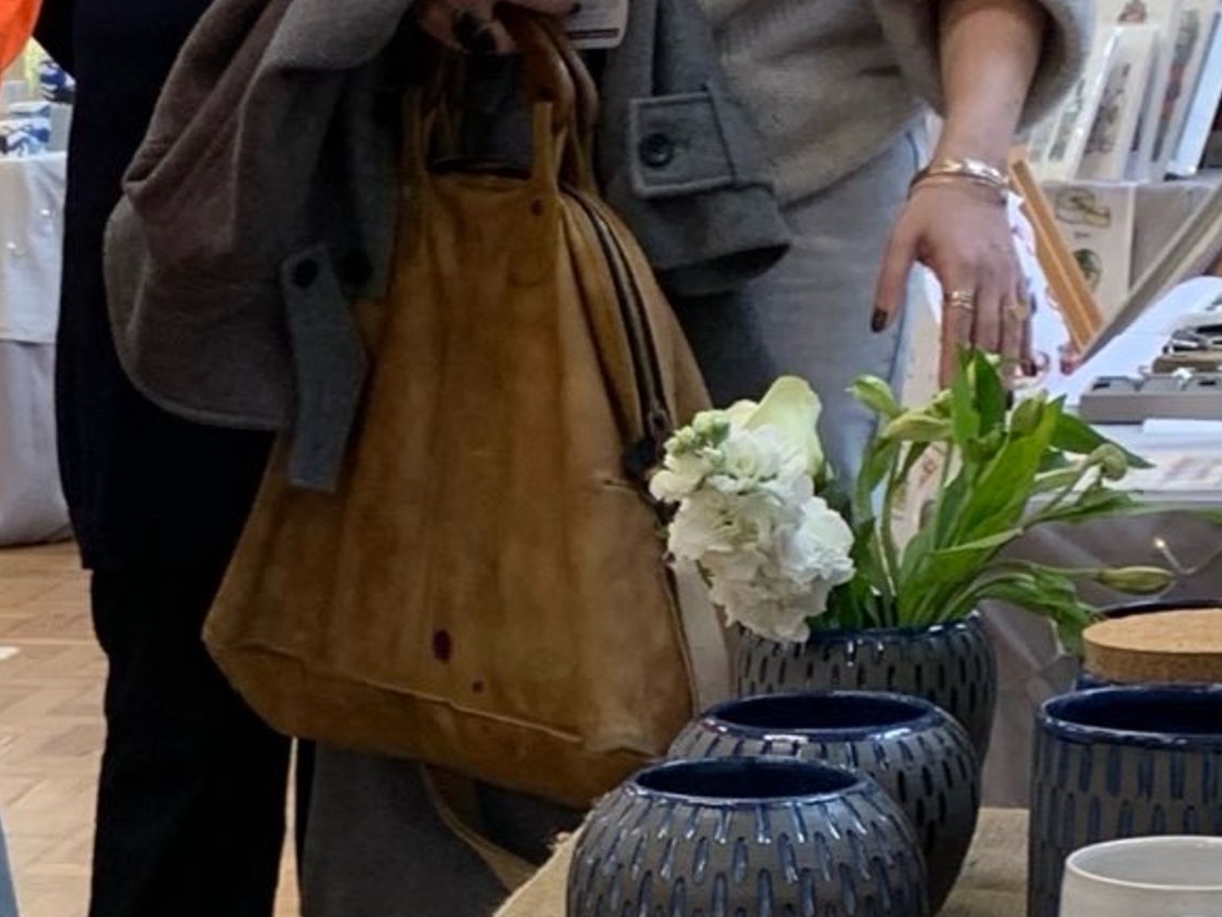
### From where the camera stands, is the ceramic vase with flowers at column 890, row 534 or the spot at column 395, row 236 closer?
I'd say the ceramic vase with flowers at column 890, row 534.

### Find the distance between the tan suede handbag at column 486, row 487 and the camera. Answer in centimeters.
The camera is 280.1 cm from the tan suede handbag at column 486, row 487.

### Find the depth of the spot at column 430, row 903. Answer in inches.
122.5 in, roughly.

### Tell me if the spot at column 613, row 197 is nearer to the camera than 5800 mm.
yes

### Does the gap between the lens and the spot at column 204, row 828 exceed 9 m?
no

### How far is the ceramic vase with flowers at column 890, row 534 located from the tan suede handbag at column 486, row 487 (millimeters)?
roughly 490 mm

